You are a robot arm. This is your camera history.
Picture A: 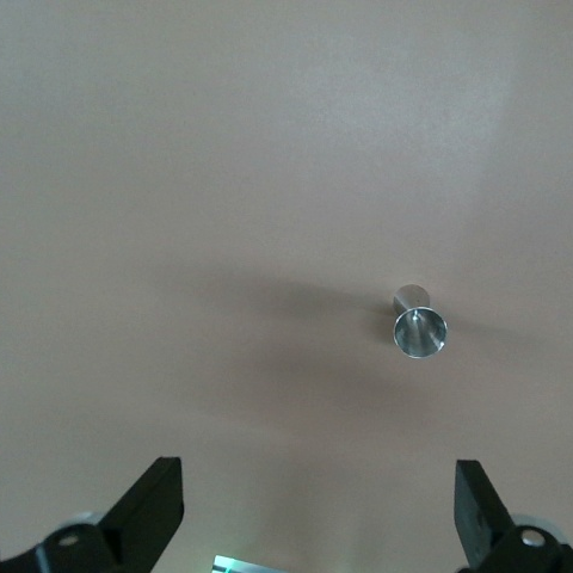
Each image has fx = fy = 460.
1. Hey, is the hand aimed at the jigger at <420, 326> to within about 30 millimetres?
No
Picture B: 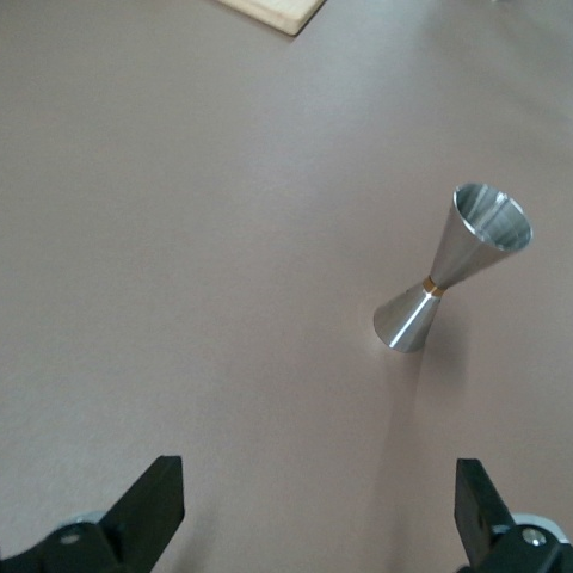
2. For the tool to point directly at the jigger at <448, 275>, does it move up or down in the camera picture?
Up
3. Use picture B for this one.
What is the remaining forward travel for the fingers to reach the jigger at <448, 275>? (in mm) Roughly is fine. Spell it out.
One hundred fourteen millimetres
